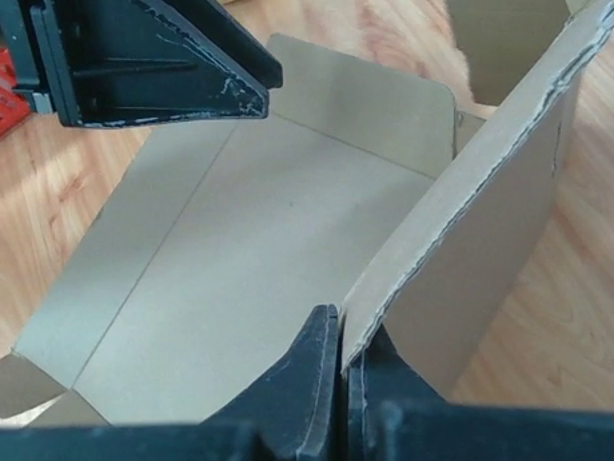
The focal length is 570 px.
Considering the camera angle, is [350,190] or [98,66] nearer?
[98,66]

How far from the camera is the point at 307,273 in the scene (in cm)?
37.4

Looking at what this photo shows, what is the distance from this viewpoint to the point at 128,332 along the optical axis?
42.2cm

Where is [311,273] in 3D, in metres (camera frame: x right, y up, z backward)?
(0.004, -0.028, -0.373)

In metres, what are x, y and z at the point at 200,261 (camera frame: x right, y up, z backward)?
(-0.075, -0.022, -0.417)

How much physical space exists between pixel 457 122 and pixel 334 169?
3.46 inches

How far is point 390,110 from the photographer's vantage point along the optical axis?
37.7 centimetres

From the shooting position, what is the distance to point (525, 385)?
0.291 metres

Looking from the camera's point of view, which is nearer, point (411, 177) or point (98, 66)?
point (98, 66)

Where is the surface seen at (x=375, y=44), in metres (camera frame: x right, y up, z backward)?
(0.051, 0.134, -0.418)

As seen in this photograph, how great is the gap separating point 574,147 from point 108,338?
342 mm

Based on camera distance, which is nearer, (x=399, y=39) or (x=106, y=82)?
(x=106, y=82)

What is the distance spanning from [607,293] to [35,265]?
437 millimetres

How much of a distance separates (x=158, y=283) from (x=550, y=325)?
0.272 meters

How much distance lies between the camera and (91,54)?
24.6 centimetres

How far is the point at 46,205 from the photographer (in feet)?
1.694

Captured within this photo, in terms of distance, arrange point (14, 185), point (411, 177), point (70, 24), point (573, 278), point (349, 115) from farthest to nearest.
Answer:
point (14, 185)
point (349, 115)
point (411, 177)
point (573, 278)
point (70, 24)

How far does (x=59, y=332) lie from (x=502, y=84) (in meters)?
0.361

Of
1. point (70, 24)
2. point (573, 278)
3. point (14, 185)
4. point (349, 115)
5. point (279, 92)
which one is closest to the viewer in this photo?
point (70, 24)

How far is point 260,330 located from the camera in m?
0.375

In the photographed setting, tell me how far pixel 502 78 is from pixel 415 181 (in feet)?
0.279

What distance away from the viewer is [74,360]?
43.1 cm

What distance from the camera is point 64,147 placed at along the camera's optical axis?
0.533 m
